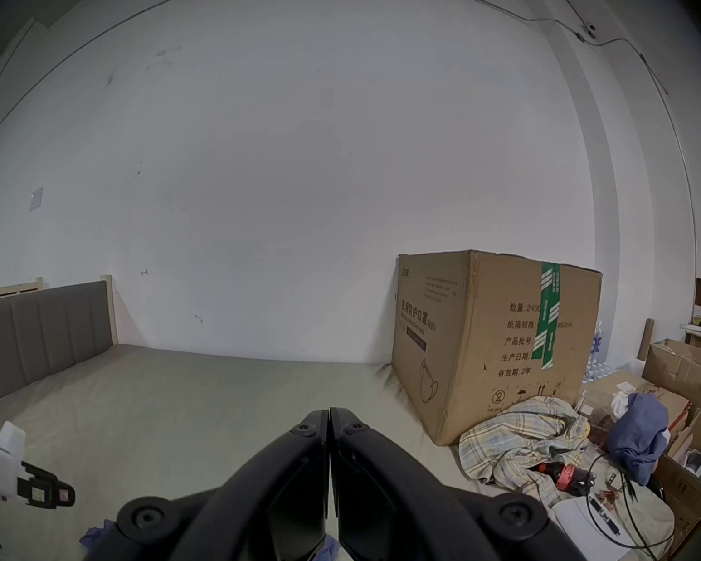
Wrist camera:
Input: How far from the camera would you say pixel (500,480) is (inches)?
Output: Maybe 14.3 inches.
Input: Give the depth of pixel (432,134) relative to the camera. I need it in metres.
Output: It's 1.094 metres away.
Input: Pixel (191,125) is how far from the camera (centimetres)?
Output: Roughly 99.7 centimetres.
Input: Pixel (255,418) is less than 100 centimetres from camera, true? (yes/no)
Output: yes
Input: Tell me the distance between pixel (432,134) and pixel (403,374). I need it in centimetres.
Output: approx 110.3 centimetres
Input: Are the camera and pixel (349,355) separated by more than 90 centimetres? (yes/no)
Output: yes
